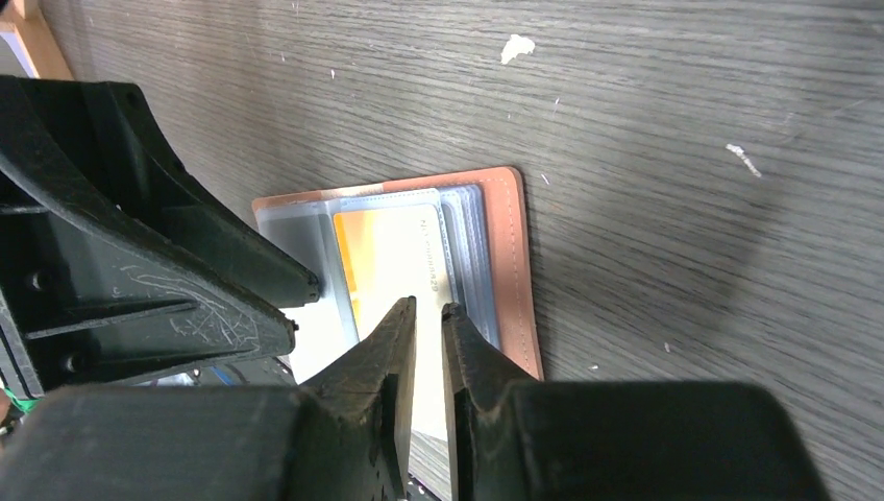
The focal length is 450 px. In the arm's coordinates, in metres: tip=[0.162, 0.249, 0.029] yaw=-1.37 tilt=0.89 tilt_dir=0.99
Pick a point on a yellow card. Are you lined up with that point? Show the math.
Yellow card: pixel (388, 237)
Going straight down, the gripper lands at: (463, 294)
Offset right in the image ≈ -0.025 m
Offset up in the image ≈ 0.019 m
Image right, in the arm's axes = (cos(yaw), sin(yaw)) = (cos(-1.37), sin(-1.37)) = (0.199, -0.980)
Image up, in the arm's axes = (-sin(yaw), cos(yaw)) = (0.980, 0.199)
Move = offset right × image right + offset up × image up = -0.025 × (0.199, -0.980) + 0.019 × (0.980, 0.199) = (0.014, 0.028) m
Target = tip + move = (0.162, 0.249) + (0.014, 0.028) = (0.176, 0.277) m
Distance to move = √(0.014² + 0.028²) = 0.031 m
Lined up (within 0.02 m)? 0.031 ≥ 0.02, so no
